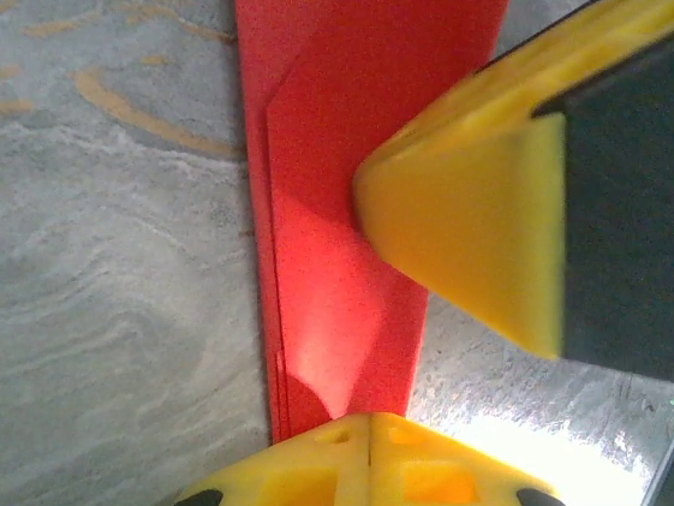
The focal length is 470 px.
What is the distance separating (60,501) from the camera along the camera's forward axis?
0.062 meters

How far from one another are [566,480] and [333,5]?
0.173 metres

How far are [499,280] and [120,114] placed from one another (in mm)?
56

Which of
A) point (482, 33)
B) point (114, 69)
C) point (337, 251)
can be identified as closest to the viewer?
point (114, 69)

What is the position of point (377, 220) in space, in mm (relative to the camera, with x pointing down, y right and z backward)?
(-6, 7, -82)

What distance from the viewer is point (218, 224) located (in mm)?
73

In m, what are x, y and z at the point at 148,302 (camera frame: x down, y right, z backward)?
(0.007, -0.026, -0.067)

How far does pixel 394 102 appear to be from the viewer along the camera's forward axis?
3.58 inches

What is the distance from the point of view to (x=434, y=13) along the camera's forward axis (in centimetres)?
9.5

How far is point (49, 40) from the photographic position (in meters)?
0.058

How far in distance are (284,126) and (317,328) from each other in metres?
0.035

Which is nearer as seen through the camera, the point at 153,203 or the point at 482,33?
the point at 153,203

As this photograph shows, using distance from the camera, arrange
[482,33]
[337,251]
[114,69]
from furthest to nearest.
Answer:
1. [482,33]
2. [337,251]
3. [114,69]

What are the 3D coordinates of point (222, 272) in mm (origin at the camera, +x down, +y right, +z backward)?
(3, -18, -74)

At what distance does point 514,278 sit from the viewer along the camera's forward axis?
0.063 metres

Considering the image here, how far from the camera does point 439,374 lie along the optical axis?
0.365 ft

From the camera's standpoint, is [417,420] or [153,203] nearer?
[153,203]

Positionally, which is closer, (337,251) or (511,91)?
(511,91)

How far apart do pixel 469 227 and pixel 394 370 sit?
43 mm

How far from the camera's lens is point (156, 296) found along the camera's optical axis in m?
0.068

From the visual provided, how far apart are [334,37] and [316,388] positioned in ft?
0.202

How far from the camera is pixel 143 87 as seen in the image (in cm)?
6.5

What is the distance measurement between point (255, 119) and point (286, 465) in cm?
5.3
